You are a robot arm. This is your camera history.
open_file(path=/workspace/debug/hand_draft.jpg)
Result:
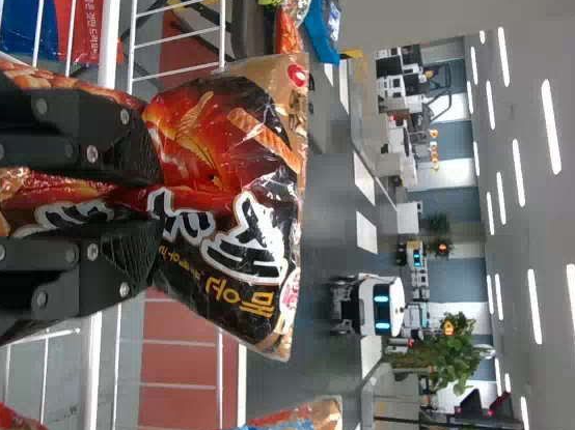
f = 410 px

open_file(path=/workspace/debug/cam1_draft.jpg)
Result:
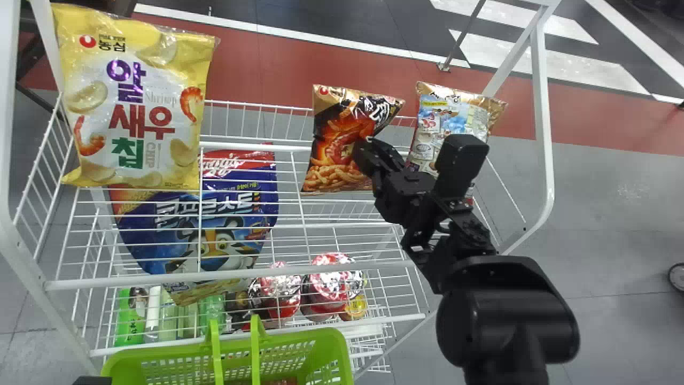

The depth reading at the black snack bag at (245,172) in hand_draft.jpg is 0.15m.
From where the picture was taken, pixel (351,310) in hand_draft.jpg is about 4.11m away.
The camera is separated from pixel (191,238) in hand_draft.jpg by 0.15m.
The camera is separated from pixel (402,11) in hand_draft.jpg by 1.90m.
